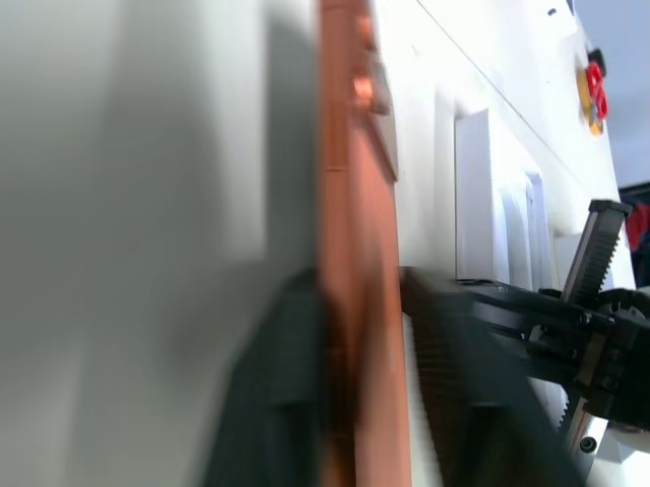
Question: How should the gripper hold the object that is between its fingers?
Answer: Firmly but gently, keeping it steady.

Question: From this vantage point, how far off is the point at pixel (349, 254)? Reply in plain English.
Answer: The camera depth at the point at pixel (349, 254) is 8.4 cm.

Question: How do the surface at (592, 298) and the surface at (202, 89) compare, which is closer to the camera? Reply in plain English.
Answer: From the camera's viewpoint, the closer of the surface at (592, 298) and the surface at (202, 89) is the surface at (202, 89).

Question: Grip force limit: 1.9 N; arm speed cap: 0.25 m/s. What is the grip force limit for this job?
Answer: The grip force limit is 1.9 N.

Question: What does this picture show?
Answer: A close-up wrist view shows dark gripper fingers around a long orange-brown object over a white surface, with a white box-like item, a black toothed mechanism and a few colourful items off to the right.

